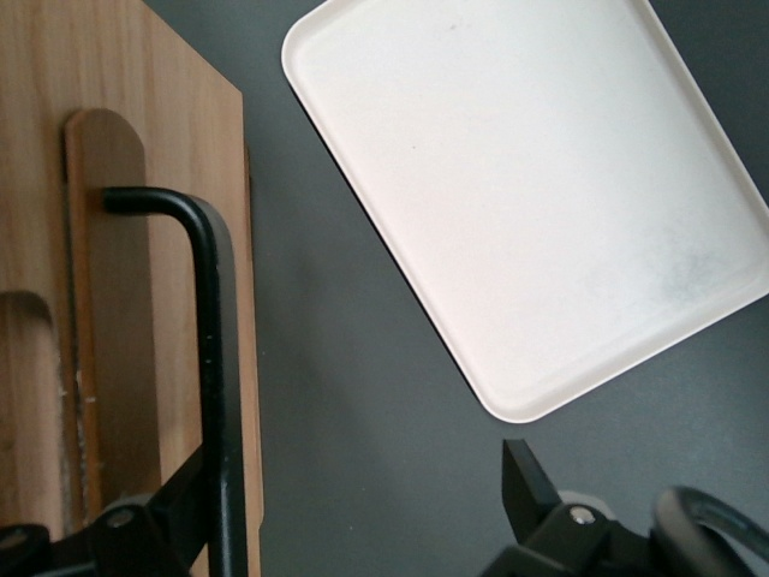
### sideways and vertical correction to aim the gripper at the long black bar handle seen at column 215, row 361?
1.4in to the left; 1.5in up

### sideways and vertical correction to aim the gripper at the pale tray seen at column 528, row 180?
4.7in to the right; 4.4in up

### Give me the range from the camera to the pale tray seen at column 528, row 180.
Approximately 14.8in

